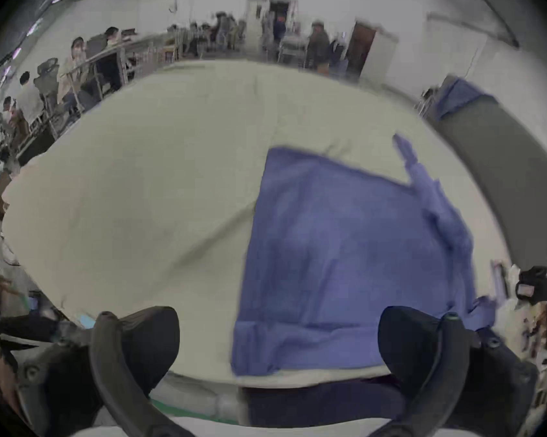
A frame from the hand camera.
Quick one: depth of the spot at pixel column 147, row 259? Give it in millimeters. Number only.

205

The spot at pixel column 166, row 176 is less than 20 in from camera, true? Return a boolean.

True

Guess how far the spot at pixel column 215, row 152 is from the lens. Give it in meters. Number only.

0.332

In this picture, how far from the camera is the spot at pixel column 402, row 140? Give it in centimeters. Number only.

54.1

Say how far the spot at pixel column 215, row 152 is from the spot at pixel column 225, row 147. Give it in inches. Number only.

1.0

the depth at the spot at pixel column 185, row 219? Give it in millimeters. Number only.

246

